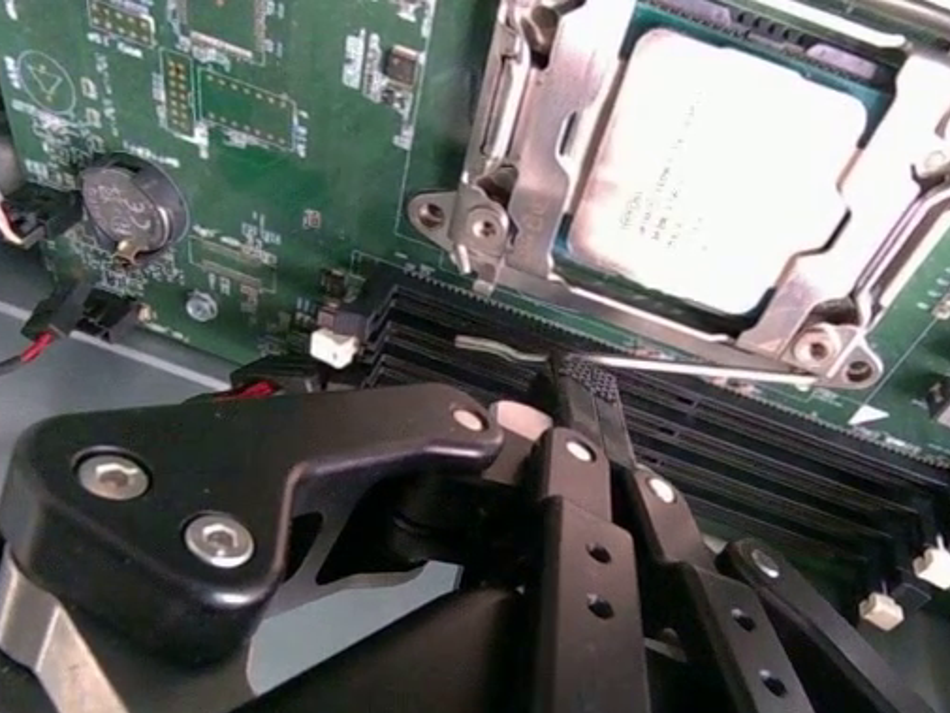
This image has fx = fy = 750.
Give me the width of the silvery-beige cpu at (723, 170), please. Round it. -> Something like 4 centimetres.
Give the 3D distance separating the memory strips at (798, 448) and the silver cpu cover at (881, 226). Round it. -> Just about 6 centimetres.
quick check: the memory strips at (798, 448) or the silver cpu cover at (881, 226) closer to cam? -> The silver cpu cover, I think.
From this vantage point, how far off is the silvery-beige cpu at (723, 170)? Round it. -> It's 13 centimetres away.
